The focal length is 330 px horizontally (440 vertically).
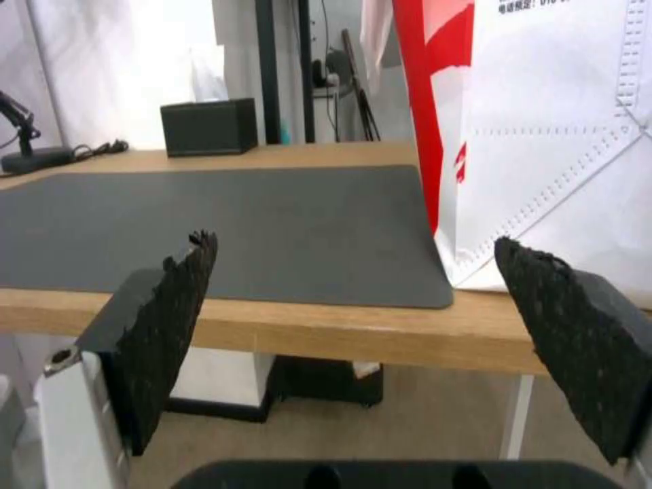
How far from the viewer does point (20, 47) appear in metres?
0.92

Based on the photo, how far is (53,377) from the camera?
0.223 feet

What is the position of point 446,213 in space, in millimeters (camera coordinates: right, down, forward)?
(94, -19, 261)

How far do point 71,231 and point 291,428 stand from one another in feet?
3.06

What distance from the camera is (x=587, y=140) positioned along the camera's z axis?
21.0cm

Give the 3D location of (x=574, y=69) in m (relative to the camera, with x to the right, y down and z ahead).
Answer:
(0.154, -0.082, 0.205)

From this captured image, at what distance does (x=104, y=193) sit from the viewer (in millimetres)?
600

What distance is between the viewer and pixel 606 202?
21.2 centimetres

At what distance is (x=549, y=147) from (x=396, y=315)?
0.13 m

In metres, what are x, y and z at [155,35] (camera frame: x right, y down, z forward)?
(-0.465, -0.427, 0.893)

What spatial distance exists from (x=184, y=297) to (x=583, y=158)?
0.24 metres

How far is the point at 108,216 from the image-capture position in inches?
19.61

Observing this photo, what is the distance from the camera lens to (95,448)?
60mm

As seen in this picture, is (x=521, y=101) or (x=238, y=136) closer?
(x=521, y=101)

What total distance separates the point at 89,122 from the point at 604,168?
1219 millimetres

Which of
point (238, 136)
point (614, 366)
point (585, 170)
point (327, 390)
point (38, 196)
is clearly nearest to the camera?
point (614, 366)

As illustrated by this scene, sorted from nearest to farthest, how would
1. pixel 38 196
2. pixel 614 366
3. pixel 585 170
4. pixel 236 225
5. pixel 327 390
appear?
pixel 614 366 < pixel 585 170 < pixel 236 225 < pixel 38 196 < pixel 327 390

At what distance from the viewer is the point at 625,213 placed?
0.21m

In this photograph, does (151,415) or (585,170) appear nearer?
(151,415)

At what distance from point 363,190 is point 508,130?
0.30 metres

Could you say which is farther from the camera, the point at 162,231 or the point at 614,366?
the point at 162,231

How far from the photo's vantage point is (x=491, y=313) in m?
0.24

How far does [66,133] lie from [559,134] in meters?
1.27
